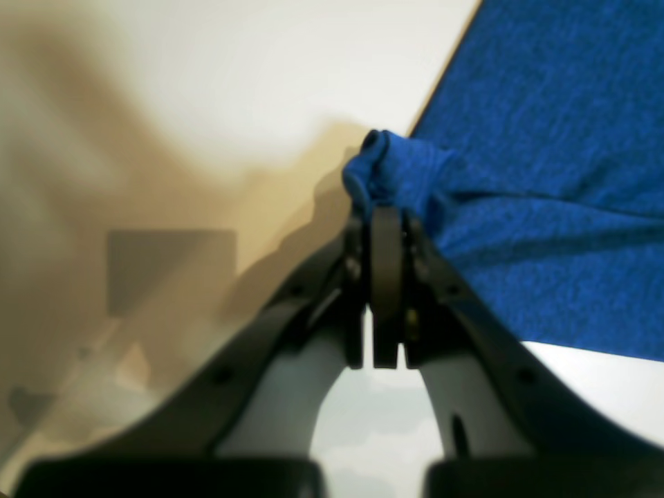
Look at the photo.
In the comparison between pixel (394, 455) and pixel (408, 260), the closer to the camera is pixel (408, 260).
Judging by eye, pixel (589, 115) is 5.4in from the camera.
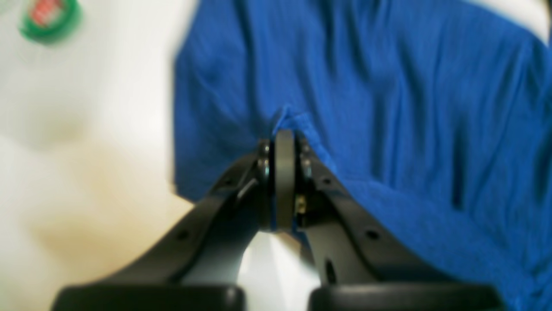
In the comparison between pixel (421, 164) and pixel (295, 173), the closer to the camera is pixel (295, 173).
Judging by eye, pixel (364, 49) is 7.8in from the camera.
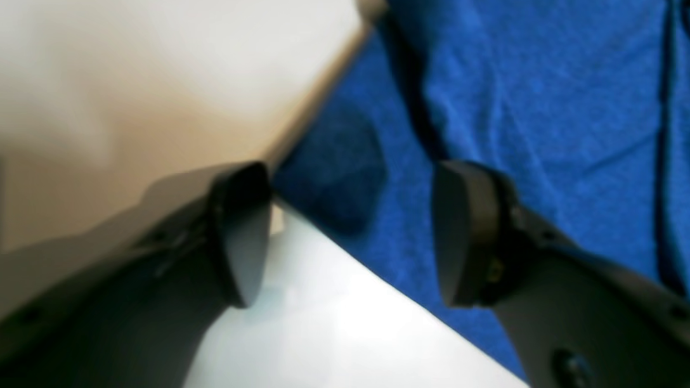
In the comparison between pixel (465, 92) and pixel (328, 72), the closer to the camera is pixel (328, 72).
Judging by eye, pixel (401, 40) is 5.2in from the camera.
